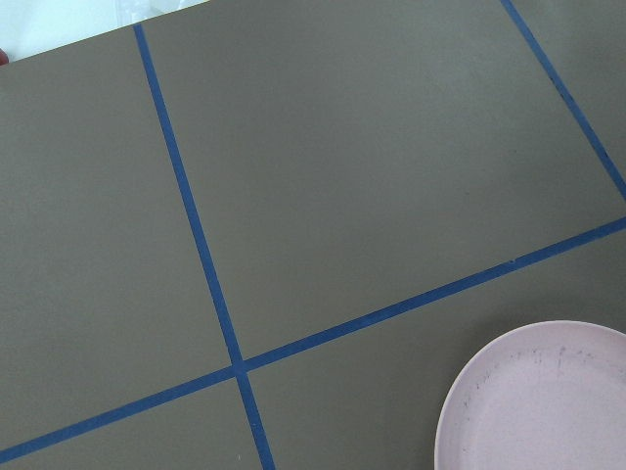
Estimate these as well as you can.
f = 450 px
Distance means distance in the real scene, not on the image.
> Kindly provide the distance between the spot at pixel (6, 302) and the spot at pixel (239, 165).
~10.0 in
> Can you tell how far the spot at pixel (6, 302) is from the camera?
~16.7 in
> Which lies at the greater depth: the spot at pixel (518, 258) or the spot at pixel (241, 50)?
the spot at pixel (241, 50)
